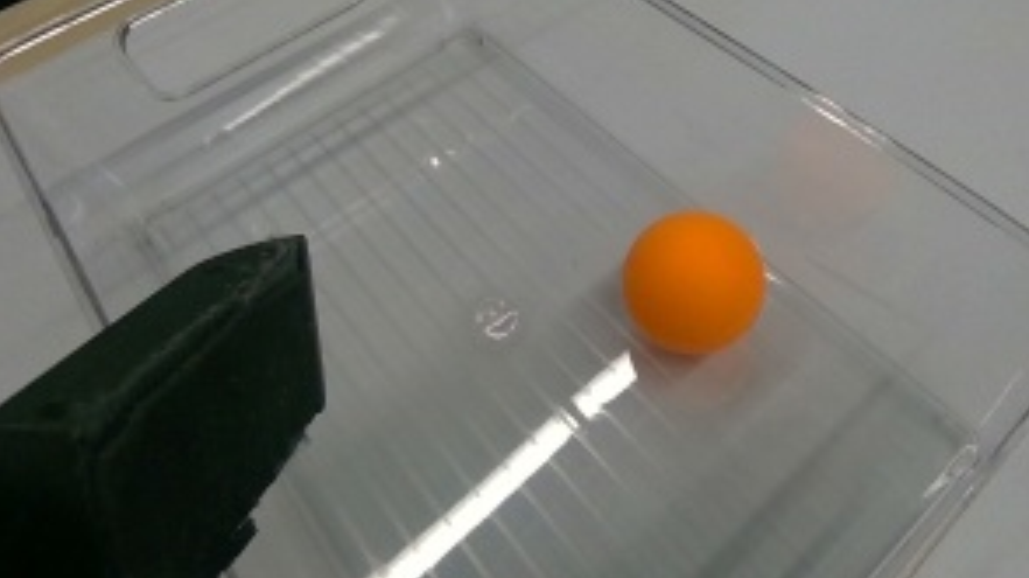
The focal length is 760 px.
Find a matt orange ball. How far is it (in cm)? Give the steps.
Position in the image: (691, 281)
Edge pixels: (694, 211), (694, 359)
Apparent size = 359 - 211 = 148 px
Actual size ≈ 4.1 cm
Distance = focal length · actual size / apparent size = 760 · 4.1 / 148 = 21.1 cm
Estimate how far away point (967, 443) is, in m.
0.216
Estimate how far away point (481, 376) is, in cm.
23.6
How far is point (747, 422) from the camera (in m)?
0.223
